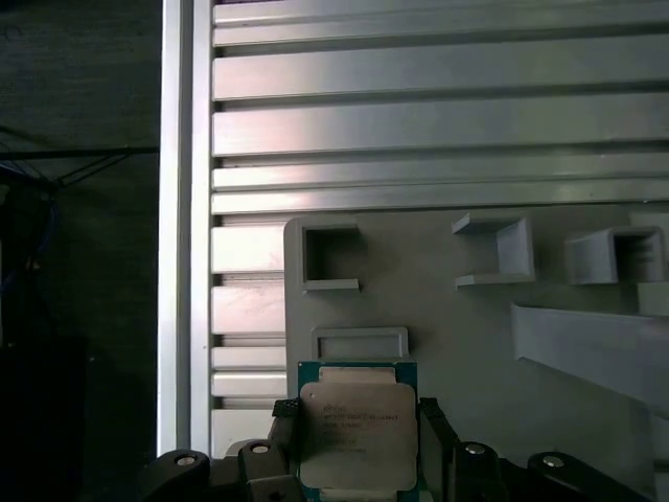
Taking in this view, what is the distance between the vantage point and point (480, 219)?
224 millimetres

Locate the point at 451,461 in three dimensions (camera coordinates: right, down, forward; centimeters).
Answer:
(3.3, 5.7, 11.5)

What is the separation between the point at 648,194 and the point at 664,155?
2.8 centimetres

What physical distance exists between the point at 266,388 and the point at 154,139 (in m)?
1.11

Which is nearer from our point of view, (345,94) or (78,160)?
(345,94)

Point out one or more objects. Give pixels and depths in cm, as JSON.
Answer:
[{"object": "cpu", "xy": [359, 424], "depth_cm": 15.0}]

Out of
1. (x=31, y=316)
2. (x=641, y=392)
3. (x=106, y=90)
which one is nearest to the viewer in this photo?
(x=641, y=392)

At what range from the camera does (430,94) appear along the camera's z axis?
0.28 m

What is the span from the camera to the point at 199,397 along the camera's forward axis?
0.27 meters

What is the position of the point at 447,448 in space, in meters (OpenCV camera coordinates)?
(0.033, 0.056, 0.119)

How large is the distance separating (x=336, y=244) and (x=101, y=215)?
1.13 metres

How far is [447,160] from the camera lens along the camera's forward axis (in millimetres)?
273

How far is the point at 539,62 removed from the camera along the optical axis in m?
0.27

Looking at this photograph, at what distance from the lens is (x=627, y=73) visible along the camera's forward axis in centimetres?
26.9

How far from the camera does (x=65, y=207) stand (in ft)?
3.88

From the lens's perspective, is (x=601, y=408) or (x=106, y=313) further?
(x=106, y=313)

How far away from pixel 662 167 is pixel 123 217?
121.1cm

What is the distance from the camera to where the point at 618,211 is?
0.26m
